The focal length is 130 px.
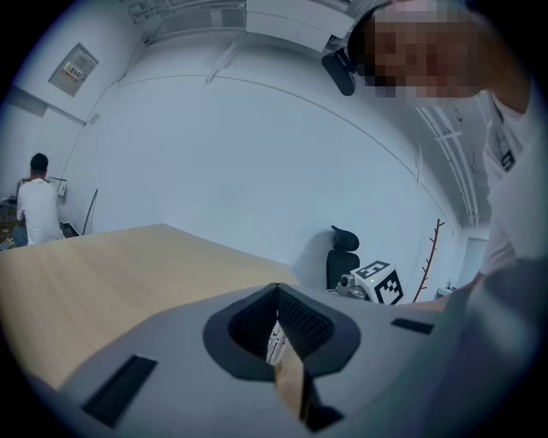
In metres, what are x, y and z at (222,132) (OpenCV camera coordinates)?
(-0.384, -0.639, 0.802)

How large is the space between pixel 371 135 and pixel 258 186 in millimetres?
1212

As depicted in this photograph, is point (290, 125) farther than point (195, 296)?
Yes

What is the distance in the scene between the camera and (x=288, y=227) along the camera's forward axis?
91.1 centimetres

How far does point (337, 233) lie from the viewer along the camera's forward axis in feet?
2.618

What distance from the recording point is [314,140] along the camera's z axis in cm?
89.0

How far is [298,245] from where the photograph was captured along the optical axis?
93.0 centimetres

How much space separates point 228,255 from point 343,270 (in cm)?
74.2

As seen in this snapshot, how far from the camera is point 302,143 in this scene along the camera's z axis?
2.888 ft

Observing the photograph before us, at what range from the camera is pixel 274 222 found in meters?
0.896

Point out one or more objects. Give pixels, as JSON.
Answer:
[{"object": "card holder", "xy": [276, 340]}]

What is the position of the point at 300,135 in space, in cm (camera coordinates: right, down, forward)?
(19.9, -64.0, 87.4)

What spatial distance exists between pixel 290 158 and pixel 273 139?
0.194 meters

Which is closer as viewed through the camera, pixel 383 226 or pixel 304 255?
pixel 304 255

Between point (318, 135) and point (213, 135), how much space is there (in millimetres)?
796

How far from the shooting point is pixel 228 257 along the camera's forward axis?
27.06 inches

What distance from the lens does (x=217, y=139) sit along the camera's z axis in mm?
803

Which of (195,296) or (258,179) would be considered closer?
(195,296)
